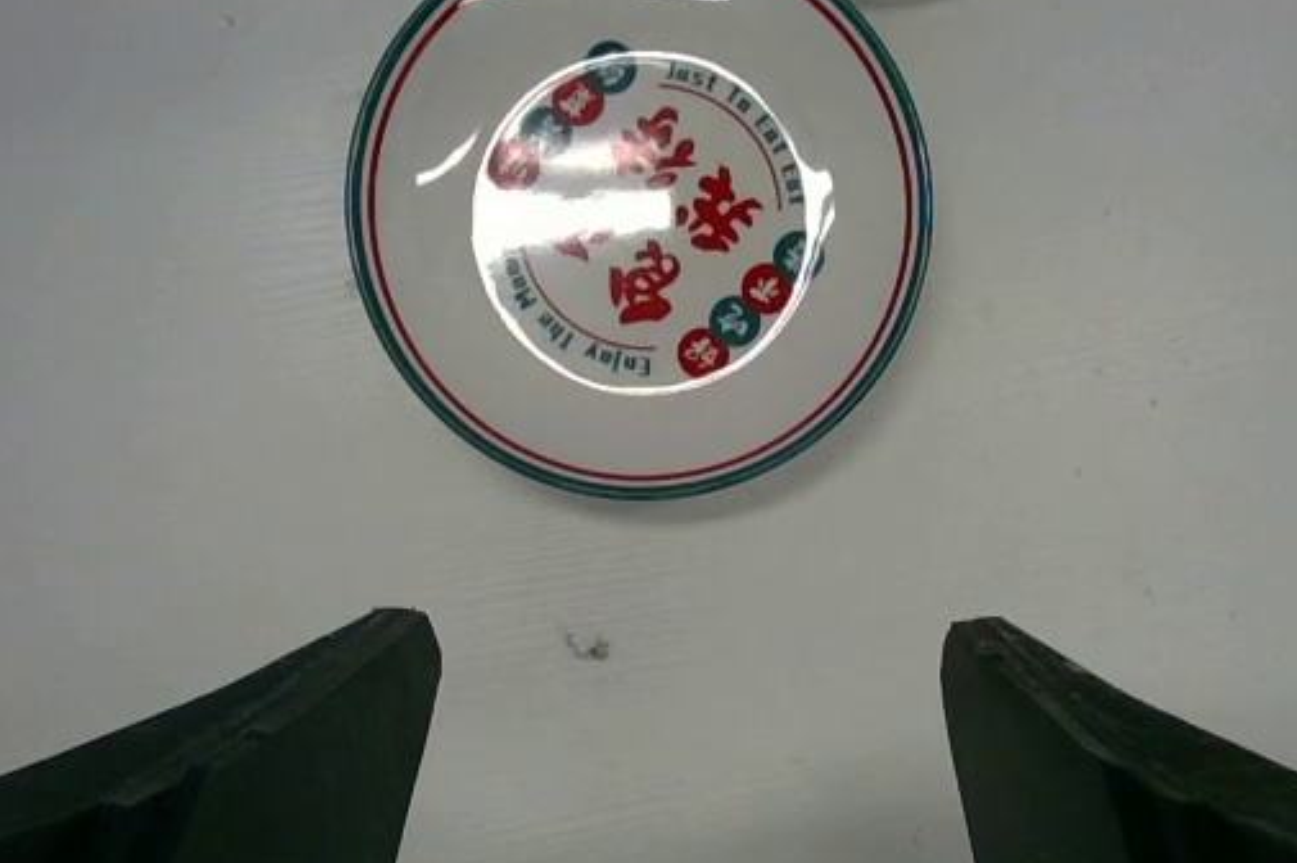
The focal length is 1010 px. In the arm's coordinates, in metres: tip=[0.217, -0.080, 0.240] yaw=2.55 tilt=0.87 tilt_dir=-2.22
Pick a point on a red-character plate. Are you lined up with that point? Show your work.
Red-character plate: at (640, 201)
Where the gripper would land if lowered vertically: (668, 558)
Gap right in the image: about -0.010 m
Gap up in the image: about 0.128 m
Image right, in the arm's axes = (cos(yaw), sin(yaw)) = (cos(2.55), sin(2.55)) = (-0.830, 0.558)
Image up, in the arm's axes = (-sin(yaw), cos(yaw)) = (-0.558, -0.830)
Move = gap right * image right + gap up * image up = -0.010 * (-0.830, 0.558) + 0.128 * (-0.558, -0.830) = (-0.063, -0.112) m
New position = tip + move = (0.217, -0.080) + (-0.063, -0.112) = (0.154, -0.192) m
Distance to move = sqrt((-0.063)^2 + (-0.112)^2) = 0.129 m
Lined up (within 0.02 m)? 0.129 >= 0.02, so no
